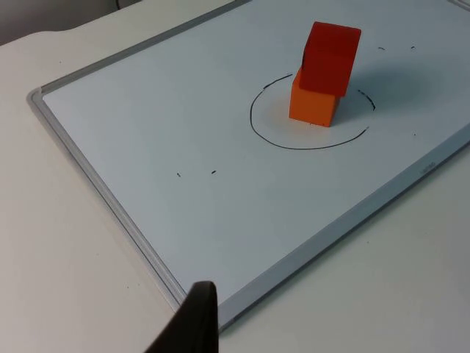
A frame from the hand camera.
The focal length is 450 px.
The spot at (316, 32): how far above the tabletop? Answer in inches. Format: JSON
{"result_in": 4.4}

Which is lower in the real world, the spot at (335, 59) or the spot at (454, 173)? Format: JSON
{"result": "spot at (454, 173)"}

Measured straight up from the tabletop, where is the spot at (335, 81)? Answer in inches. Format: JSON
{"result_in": 3.0}

